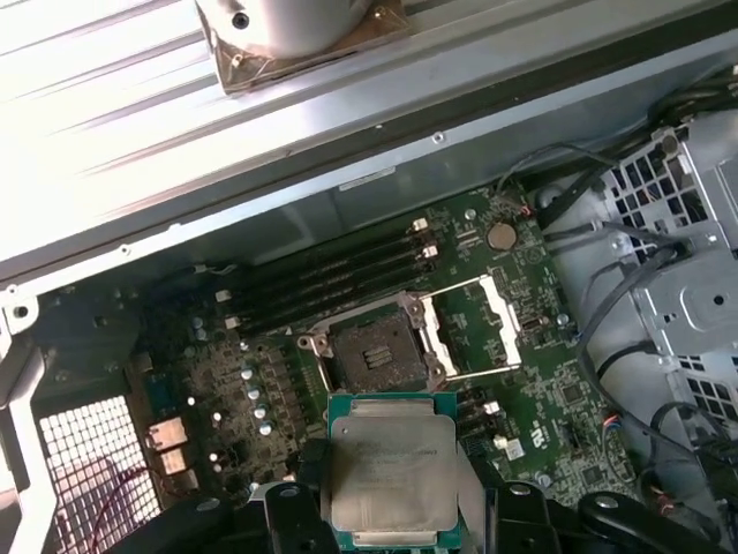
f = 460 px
Question: Which is farther away in this picture, the cpu at (390,472) or the socket at (370,357)?
Answer: the socket

Question: Along the viewing direction, how far away is the spot at pixel (511,82)?
Answer: 18.9 centimeters

Question: What's the depth of the spot at pixel (592,137) in this frame?
Answer: 31.8 centimeters

